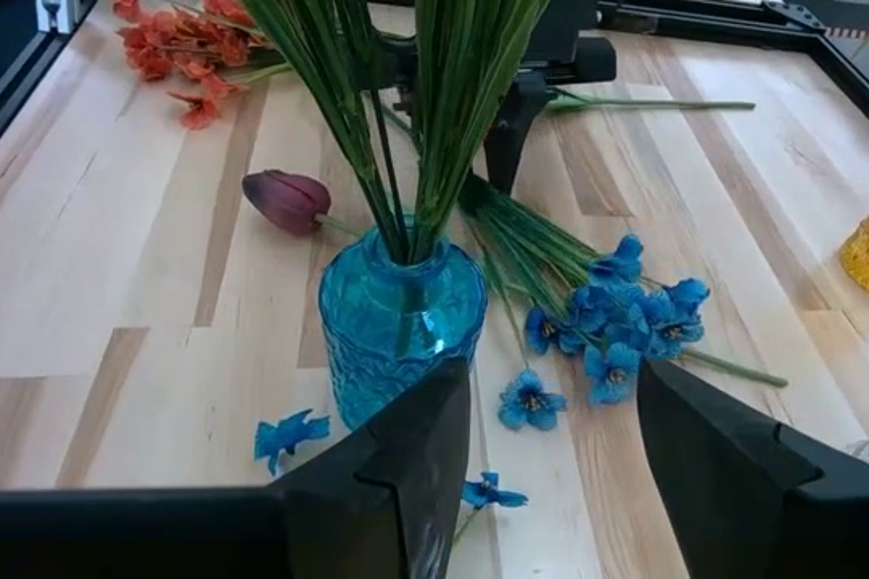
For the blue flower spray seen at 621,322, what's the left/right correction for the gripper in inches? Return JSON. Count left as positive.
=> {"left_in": -2.0}
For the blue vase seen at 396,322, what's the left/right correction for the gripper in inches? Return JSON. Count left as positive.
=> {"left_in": 2.0}
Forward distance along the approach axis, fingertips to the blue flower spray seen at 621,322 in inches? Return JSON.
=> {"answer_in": 6.5}
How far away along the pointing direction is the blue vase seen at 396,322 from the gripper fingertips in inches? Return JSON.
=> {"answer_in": 3.0}
